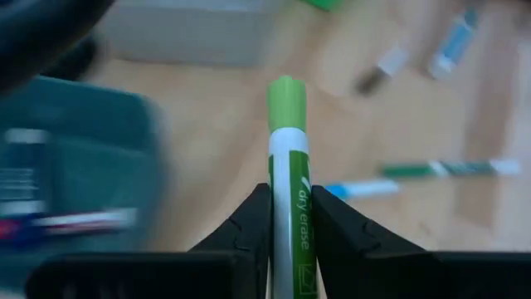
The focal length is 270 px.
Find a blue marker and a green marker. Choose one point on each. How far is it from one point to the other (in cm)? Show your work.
Blue marker: at (446, 58), depth ~ 30.6 cm
Green marker: at (294, 269), depth ~ 8.3 cm
Gap in the image plane ~ 24.5 cm
Depth gap = 30.6 - 8.3 = 22.3 cm
Straight-line distance = sqrt(gap in the image plane**2 + depth gap**2) = sqrt(24.5**2 + 22.3**2) = 33.1 cm
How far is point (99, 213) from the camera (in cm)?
22.7
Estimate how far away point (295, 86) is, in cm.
10.9
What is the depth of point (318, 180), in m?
0.251
